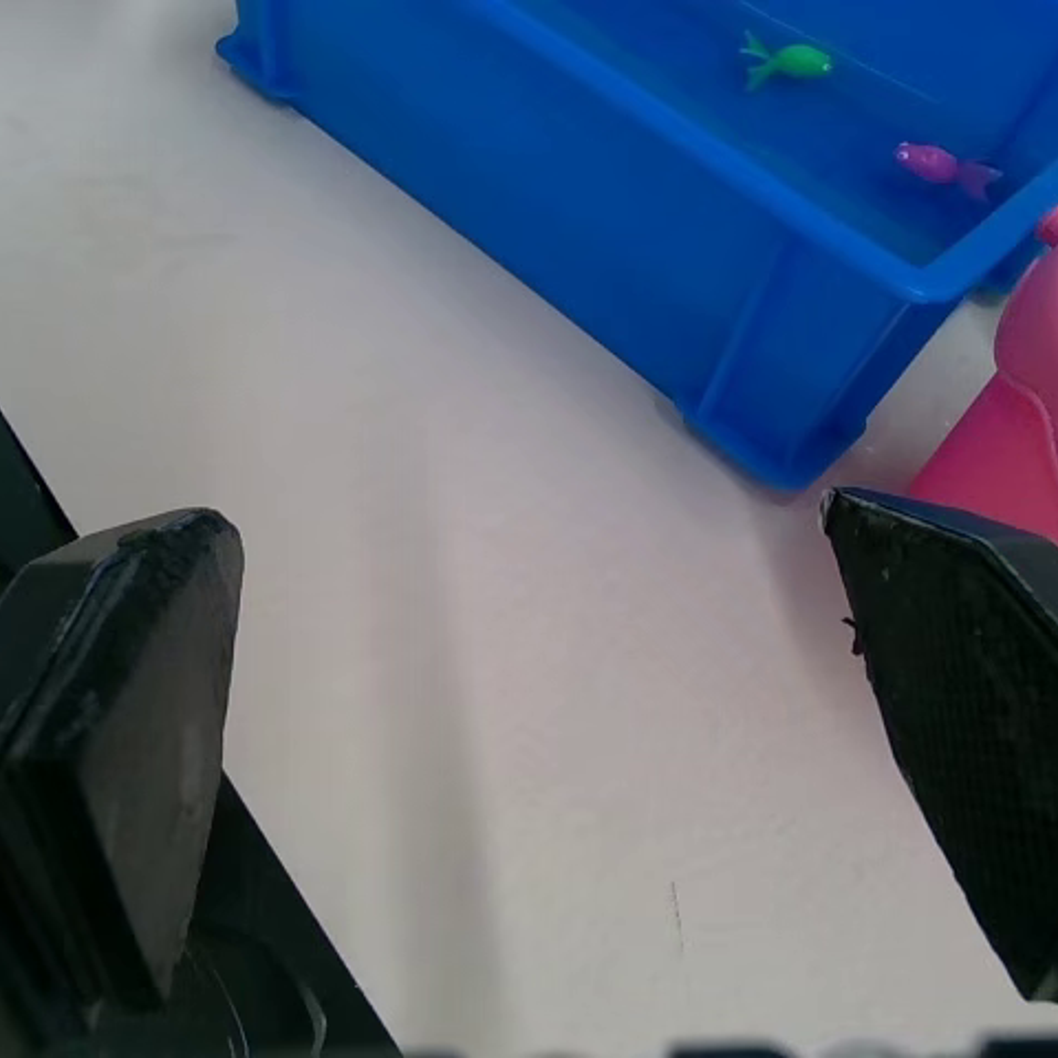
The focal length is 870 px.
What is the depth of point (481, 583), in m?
0.246
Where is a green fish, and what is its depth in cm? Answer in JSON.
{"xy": [799, 60], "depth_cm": 35.3}
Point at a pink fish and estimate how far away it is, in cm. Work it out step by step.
Location: (931, 164)
Opposite edges: (896, 150), (989, 185)
Size in the image = √((989 − 896)² + (185 − 150)²) = 99 px
Actual size ≈ 3.7 cm
Distance = focal length × actual size ÷ size in the image = 870 × 3.7 ÷ 99 = 32.5 cm
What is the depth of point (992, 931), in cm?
6.9
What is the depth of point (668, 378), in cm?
28.5
